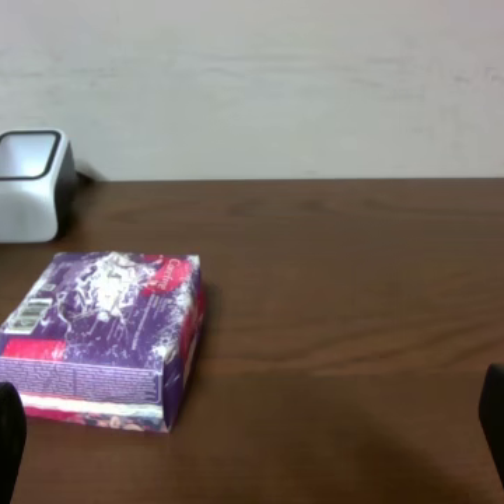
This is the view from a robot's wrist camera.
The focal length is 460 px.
sideways offset of the box seen at column 91, row 349 from fingertips: Left: 8.6 cm.
the box seen at column 91, row 349 forward distance from tips along the gripper's axis: 14.0 cm.
